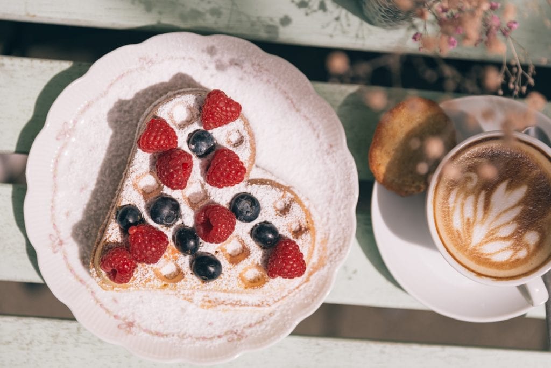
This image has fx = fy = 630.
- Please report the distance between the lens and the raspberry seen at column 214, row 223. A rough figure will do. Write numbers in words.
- Thirty-six centimetres
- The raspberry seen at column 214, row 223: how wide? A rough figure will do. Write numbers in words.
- Two centimetres
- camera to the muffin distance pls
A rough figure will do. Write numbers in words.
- Thirty-eight centimetres
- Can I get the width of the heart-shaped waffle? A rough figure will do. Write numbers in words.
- Fourteen centimetres
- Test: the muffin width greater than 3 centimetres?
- Yes
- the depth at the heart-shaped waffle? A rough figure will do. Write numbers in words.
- Thirty-eight centimetres
